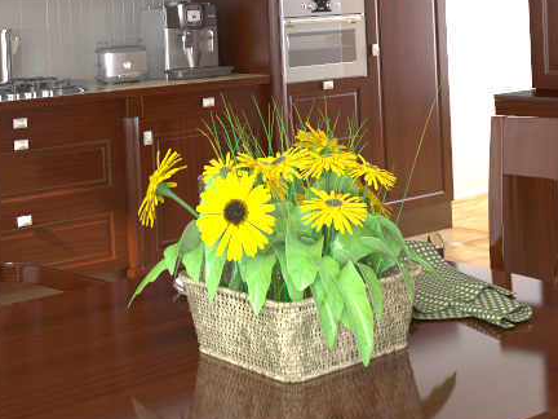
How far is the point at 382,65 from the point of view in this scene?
5.11 m

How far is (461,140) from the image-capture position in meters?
6.28

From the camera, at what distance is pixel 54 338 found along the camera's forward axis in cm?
138

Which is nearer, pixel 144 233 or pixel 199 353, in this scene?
pixel 199 353

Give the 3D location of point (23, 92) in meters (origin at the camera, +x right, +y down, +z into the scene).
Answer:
(-0.97, -0.44, 4.36)

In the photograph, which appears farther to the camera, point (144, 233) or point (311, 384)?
point (144, 233)

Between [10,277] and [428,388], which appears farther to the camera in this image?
[10,277]

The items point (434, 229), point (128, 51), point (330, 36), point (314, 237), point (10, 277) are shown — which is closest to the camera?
point (314, 237)

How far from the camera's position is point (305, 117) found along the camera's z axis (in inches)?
192

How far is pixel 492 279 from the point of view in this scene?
1.53 metres

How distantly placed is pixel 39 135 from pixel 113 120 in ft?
0.98

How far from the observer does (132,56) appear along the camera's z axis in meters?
4.60

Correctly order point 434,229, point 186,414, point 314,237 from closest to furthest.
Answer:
point 186,414 < point 314,237 < point 434,229

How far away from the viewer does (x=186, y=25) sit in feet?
15.4

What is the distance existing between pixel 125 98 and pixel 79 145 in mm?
242

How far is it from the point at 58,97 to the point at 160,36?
2.34ft

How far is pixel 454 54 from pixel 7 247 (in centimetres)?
294

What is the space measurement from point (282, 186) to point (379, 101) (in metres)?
3.96

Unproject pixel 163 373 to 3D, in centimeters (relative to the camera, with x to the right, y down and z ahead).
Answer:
(-12, 16, 123)

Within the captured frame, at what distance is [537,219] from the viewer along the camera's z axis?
3.53 meters

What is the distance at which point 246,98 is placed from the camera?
15.3 feet

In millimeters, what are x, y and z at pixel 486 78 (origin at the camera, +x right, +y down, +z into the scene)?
(1161, -725, 6342)

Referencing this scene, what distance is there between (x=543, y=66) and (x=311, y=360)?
2.64 metres
